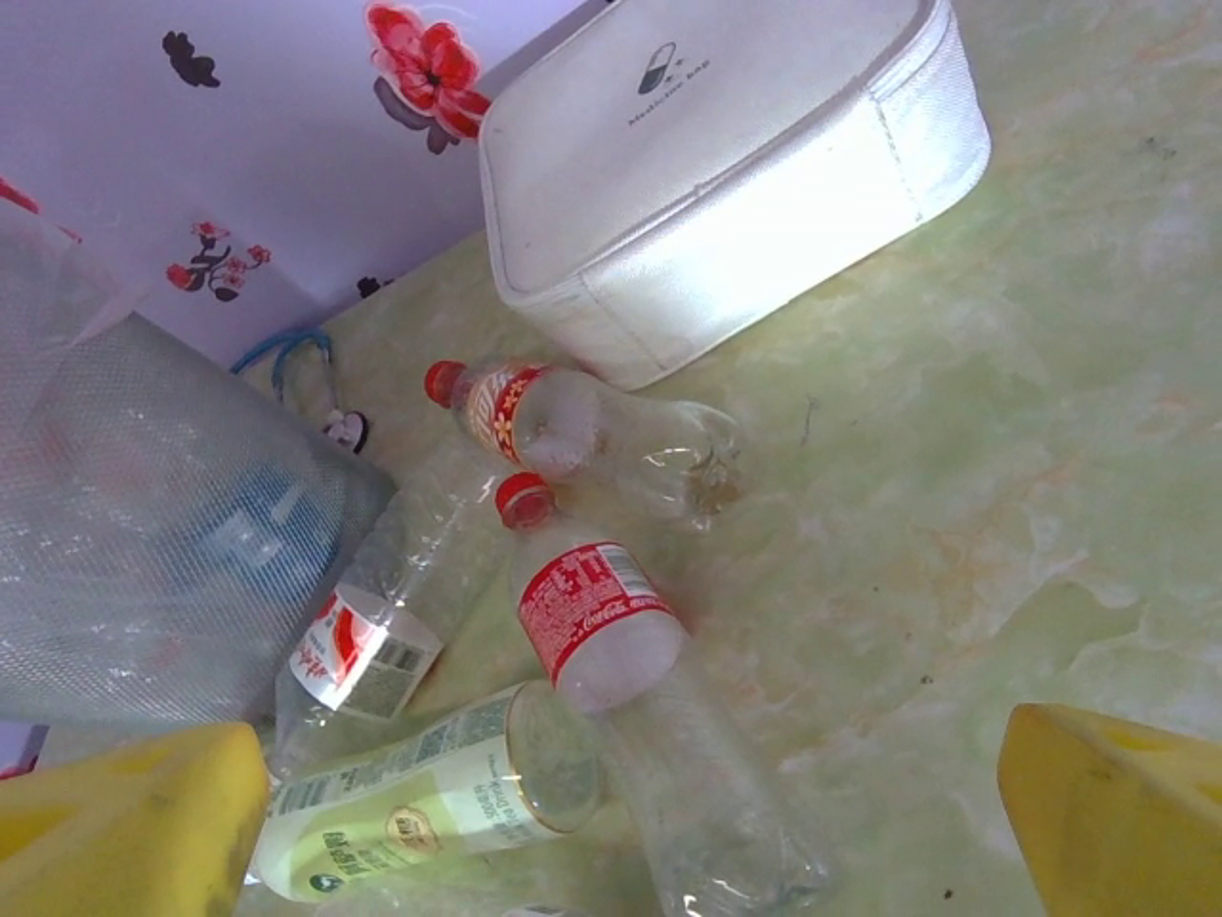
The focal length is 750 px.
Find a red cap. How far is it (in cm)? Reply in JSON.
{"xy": [524, 495], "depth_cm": 39.4}
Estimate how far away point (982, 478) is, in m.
0.305
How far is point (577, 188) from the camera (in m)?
0.404
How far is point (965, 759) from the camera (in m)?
0.264
